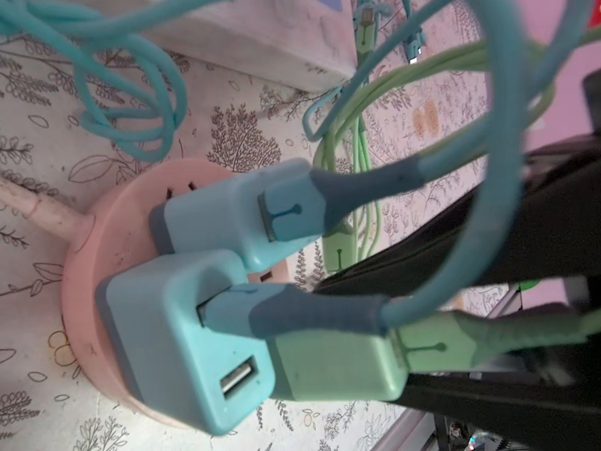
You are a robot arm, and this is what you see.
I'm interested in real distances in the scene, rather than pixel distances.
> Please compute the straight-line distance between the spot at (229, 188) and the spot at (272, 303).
3.8 centimeters
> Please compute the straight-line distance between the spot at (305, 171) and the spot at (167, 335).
5.1 centimeters
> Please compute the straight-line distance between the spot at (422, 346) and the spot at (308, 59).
16.2 centimeters
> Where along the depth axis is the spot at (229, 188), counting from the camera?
9.7 centimeters
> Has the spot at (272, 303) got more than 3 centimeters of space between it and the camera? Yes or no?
yes
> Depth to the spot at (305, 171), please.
9.5 centimeters
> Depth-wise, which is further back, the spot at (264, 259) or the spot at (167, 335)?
the spot at (264, 259)
